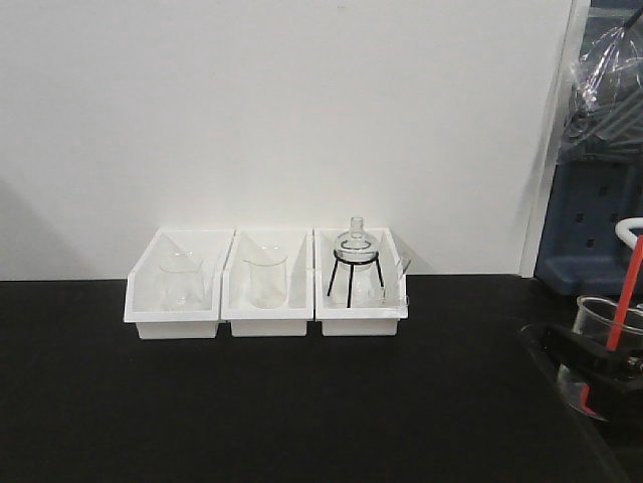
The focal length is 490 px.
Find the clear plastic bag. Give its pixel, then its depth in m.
(604, 121), 0.851 m
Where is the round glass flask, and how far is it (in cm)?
(355, 254), 89.4 cm
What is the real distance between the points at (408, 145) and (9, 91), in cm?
73.3
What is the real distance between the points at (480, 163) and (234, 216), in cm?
49.9
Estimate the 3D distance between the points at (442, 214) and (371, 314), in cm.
29.6
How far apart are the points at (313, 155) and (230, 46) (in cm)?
24.3
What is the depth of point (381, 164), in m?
0.960
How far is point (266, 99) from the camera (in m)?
0.909
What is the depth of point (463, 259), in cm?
104.8
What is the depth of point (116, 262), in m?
1.045
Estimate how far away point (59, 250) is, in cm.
102.5
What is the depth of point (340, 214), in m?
1.005
